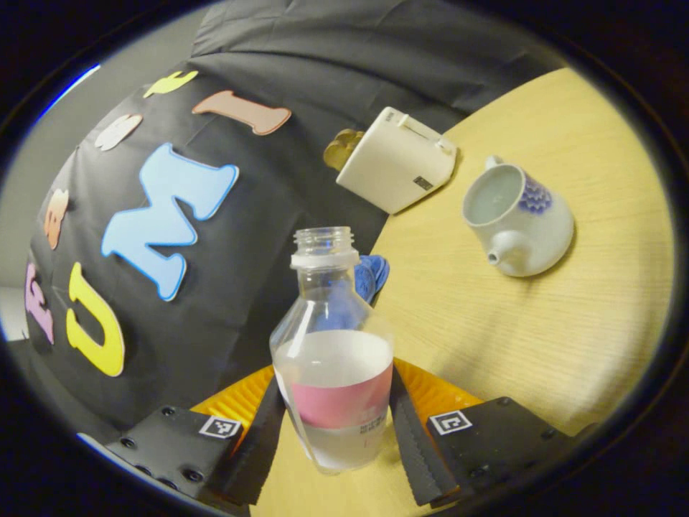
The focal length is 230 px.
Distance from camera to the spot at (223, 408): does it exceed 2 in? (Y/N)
Y
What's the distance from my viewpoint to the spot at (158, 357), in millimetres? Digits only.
405
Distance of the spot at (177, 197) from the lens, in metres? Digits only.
0.43
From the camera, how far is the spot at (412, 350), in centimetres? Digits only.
23
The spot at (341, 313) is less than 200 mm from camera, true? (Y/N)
Y
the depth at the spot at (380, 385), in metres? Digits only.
0.09
